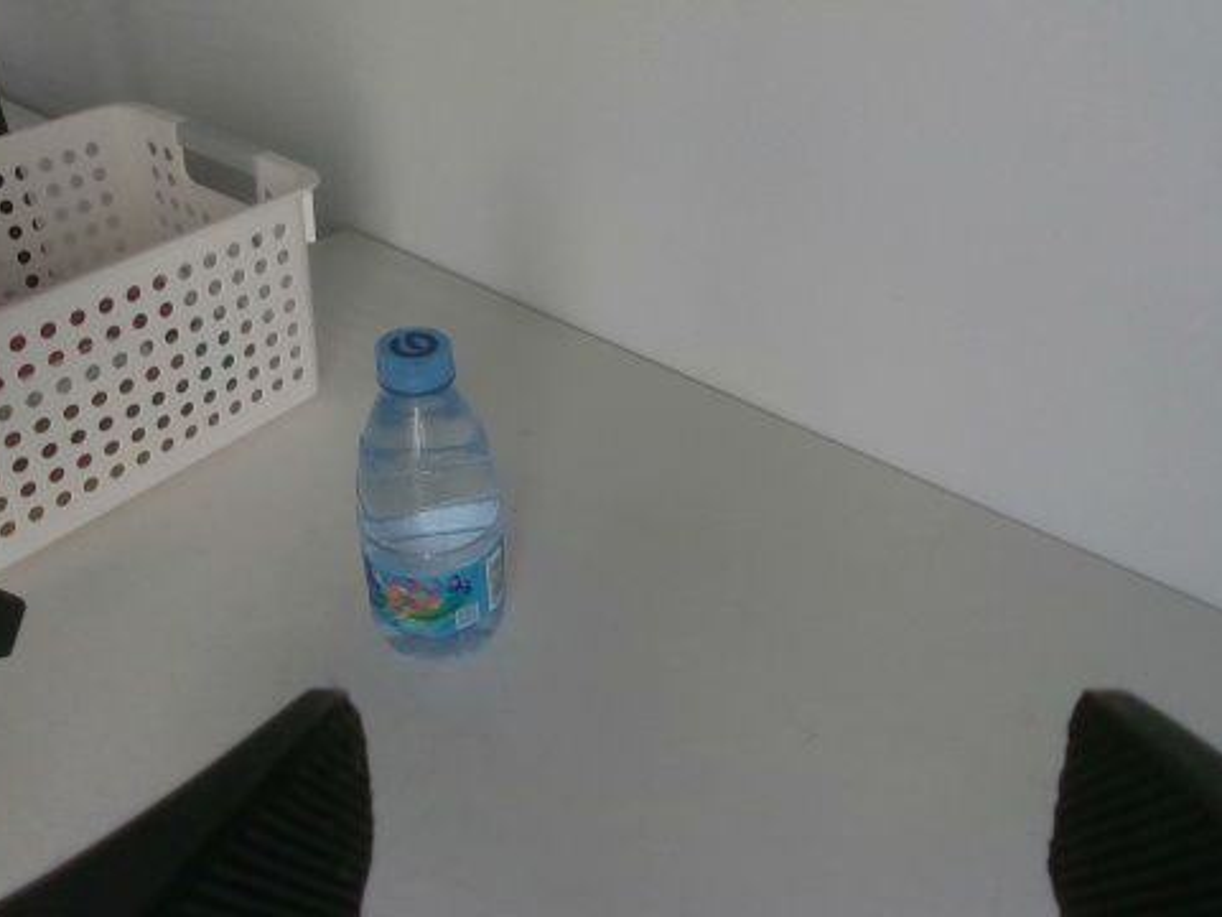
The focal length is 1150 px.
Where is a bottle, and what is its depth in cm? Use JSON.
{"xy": [431, 485], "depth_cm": 49.9}
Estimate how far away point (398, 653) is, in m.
0.565
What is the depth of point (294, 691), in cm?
54.3
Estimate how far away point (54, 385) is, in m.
0.564
